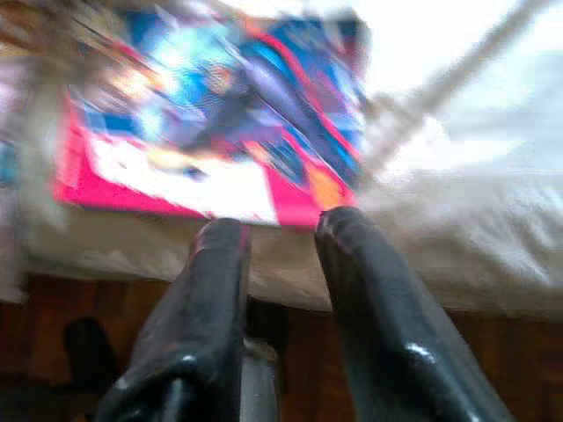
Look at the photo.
From the viewpoint of this photo, pixel [380, 119] is 233 mm away.
In this image, the depth of pixel [522, 190] is roughly 235 mm.
Along the camera's viewing axis, pixel [464, 141] is 231 mm out.
Looking through the camera, pixel [24, 131] is about 238 mm away.
Measured point to point, pixel [522, 190] and pixel [464, 26] are 116 mm apart.
